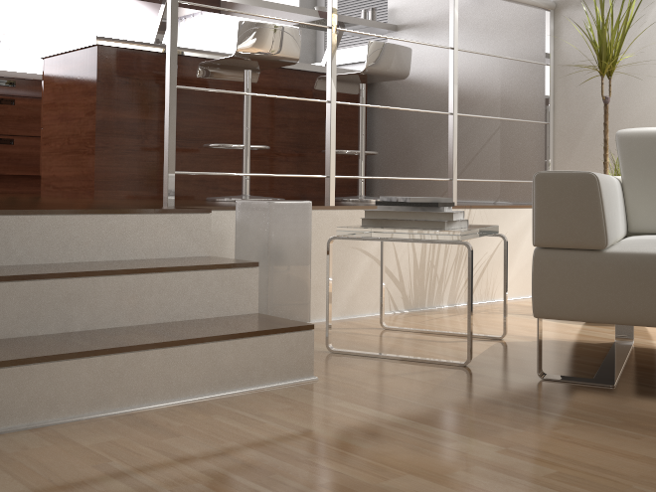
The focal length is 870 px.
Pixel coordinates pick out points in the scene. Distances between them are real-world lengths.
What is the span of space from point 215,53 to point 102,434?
9.98ft

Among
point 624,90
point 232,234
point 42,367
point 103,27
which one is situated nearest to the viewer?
point 42,367

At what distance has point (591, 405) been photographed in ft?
7.35

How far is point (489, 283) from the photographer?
13.7 ft

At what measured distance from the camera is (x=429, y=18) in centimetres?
505

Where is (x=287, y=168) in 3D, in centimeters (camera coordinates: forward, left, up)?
(495, 23, 44)

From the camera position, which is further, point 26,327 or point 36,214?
point 36,214

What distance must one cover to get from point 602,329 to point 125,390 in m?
2.06

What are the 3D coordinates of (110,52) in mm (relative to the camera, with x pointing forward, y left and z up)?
(4145, 1065, 948)

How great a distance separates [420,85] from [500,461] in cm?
363

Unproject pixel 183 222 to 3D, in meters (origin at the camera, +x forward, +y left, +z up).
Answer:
(2.70, 0.45, 0.07)

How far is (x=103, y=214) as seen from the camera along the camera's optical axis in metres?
2.51

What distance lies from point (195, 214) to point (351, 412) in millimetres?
928

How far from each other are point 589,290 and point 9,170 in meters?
4.29

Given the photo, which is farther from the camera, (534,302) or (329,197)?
(329,197)

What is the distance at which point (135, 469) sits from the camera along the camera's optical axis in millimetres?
1639

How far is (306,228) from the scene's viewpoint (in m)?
2.96

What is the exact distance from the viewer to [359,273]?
3.58m

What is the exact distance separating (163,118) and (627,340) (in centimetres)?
244

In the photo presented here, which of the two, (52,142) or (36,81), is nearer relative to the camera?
(52,142)

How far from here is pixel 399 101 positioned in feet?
17.2

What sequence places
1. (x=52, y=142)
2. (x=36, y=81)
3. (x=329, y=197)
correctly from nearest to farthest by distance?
1. (x=329, y=197)
2. (x=52, y=142)
3. (x=36, y=81)

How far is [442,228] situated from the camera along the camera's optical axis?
2.72 m
